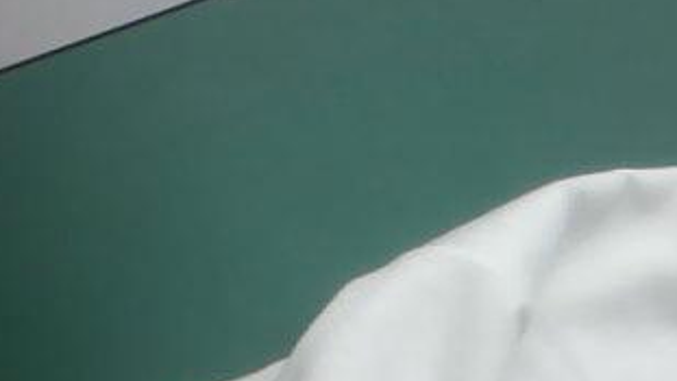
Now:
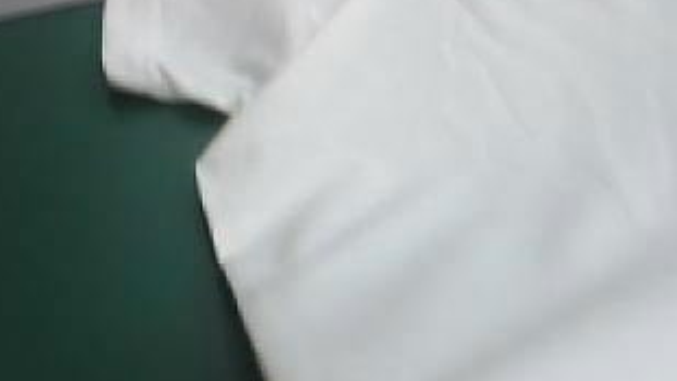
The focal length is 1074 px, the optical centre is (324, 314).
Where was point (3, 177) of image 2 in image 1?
out of view
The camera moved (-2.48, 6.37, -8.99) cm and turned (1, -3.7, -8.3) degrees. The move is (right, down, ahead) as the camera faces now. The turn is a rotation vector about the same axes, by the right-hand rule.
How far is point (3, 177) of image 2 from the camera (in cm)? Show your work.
Same point in image 1: out of view, so can't triangulate
Estimated depth ≈ 42.5 cm
